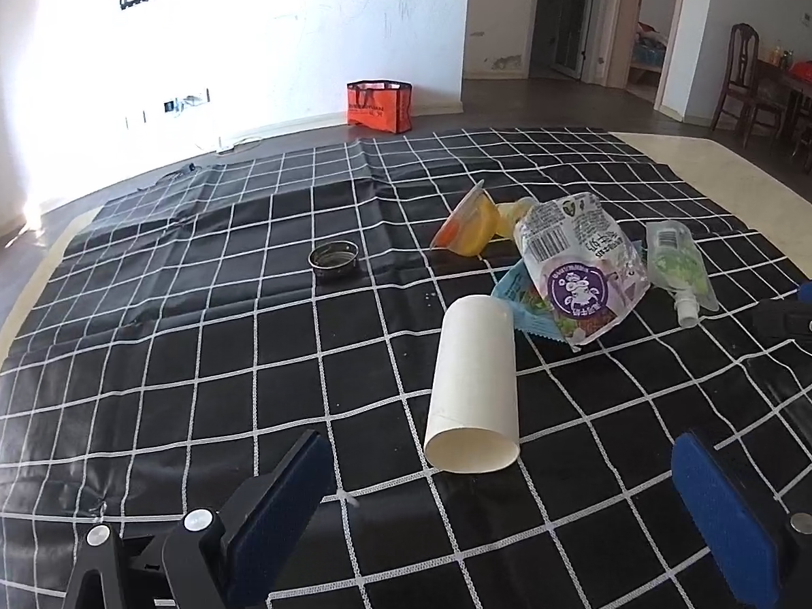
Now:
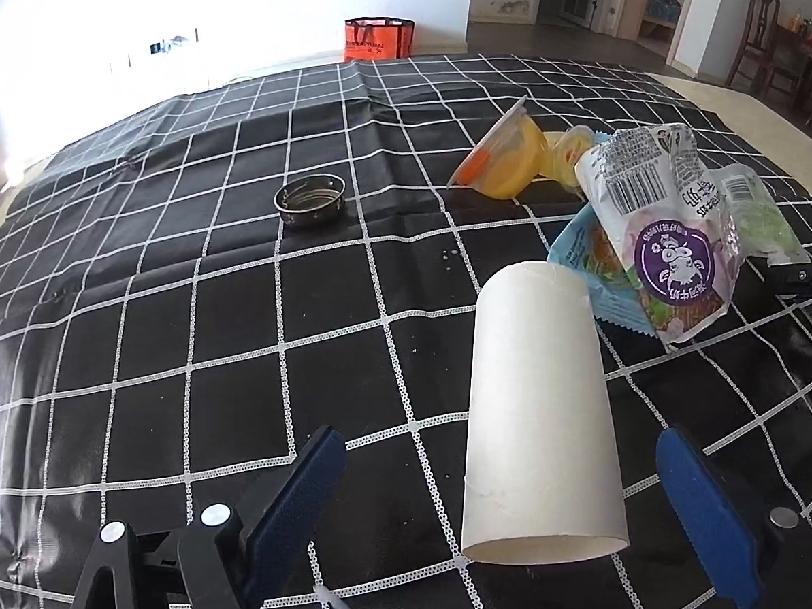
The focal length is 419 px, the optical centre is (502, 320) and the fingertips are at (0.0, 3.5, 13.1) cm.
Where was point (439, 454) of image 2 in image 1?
[419, 411]
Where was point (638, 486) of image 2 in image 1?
[543, 432]
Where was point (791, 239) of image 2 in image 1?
[700, 278]
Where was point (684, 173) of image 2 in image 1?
[588, 228]
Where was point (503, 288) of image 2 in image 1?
[455, 312]
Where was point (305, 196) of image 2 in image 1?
[330, 257]
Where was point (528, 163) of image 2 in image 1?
[484, 229]
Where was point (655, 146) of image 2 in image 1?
[560, 213]
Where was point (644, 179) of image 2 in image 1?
[553, 237]
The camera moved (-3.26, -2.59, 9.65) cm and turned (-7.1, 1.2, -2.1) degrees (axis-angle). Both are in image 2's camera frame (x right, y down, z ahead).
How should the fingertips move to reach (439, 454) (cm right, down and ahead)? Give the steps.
Same point in image 1: (419, 411)
Lens distortion: small
Without the rotation = (419, 411) rotated by (7.1, -1.2, 2.1) degrees = (409, 355)
Disparity in y = 355 − 454 = -99 px
Pixels from centre = 355 − 320 = 35 px
Depth = (focal length × move down − pixels from centre × move ahead) / disparity = (419 × (-2.59) − 35 × 9.65) / (-99) = (-1085.21 − 337.75) / (-99) = -1422.96 / (-99) = 14.4 cm
Right of the camera ≈ -2.3 cm
Down from the camera ≈ 4.8 cm
Offset = (right, down, depth) − fingertips = (-2.3, 4.8, 14.4) − (0.0, 3.5, 13.1) = (-2.3, 1.3, 1.3) cm
Would closing now pinch that exact spot? maybe
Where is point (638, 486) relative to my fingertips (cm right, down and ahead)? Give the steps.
Same point in image 1: (543, 432)
Lens distortion: too large to triangulate
Depth by eye ≈ 14.2 cm
Right of the camera ≈ 5.1 cm
Down from the camera ≈ 6.2 cm
Offset = (right, down, depth) − fingertips = (5.1, 6.2, 14.2) − (0.0, 3.5, 13.1) = (5.1, 2.7, 1.1) cm
Would closing now pinch that exact spot? no
